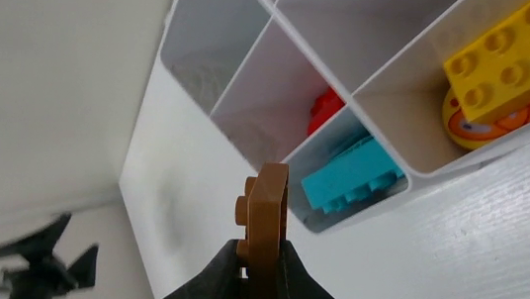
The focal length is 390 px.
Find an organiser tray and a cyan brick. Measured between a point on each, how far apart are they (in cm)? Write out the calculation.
Organiser tray: pixel (385, 72), depth: about 16.5 cm
Cyan brick: pixel (350, 181), depth: about 21.5 cm
Offset across the image: about 4.5 cm
Depth offset = 21.5 - 16.5 = 5.0 cm
Straight-line distance = sqrt(offset across the image^2 + depth offset^2) = sqrt(4.5^2 + 5.0^2) = 6.7 cm
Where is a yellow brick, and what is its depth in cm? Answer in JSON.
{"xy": [508, 48], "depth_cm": 15.5}
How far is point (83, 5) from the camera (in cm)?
48.1
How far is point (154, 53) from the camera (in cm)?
61.7
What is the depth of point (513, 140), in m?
0.15
